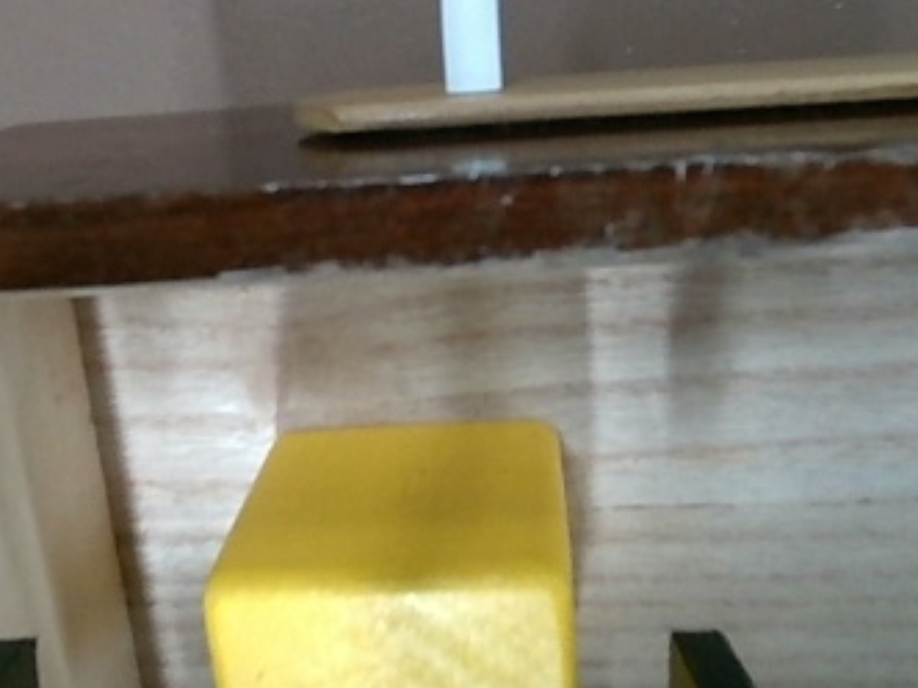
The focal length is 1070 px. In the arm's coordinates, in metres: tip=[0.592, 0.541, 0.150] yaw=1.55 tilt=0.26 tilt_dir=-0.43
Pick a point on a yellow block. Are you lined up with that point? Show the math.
Yellow block: pixel (394, 578)
Where the gripper would land: (356, 653)
Gap right in the image ≈ 0.008 m
Gap up in the image ≈ 0.022 m
Image right, in the arm's axes = (cos(yaw), sin(yaw)) = (cos(1.55), sin(1.55)) = (0.021, 1.000)
Image up, in the arm's axes = (-sin(yaw), cos(yaw)) = (-1.000, 0.021)
Move = gap right × image right + gap up × image up = 0.008 × (0.021, 1.000) + 0.022 × (-1.000, 0.021) = (-0.022, 0.008) m
New position = tip + move = (0.592, 0.541) + (-0.022, 0.008) = (0.570, 0.549) m
Length of the move = √((-0.022)² + 0.008²) = 0.023 m
Lined up (within 0.02 m)? 0.023 ≥ 0.02, so no
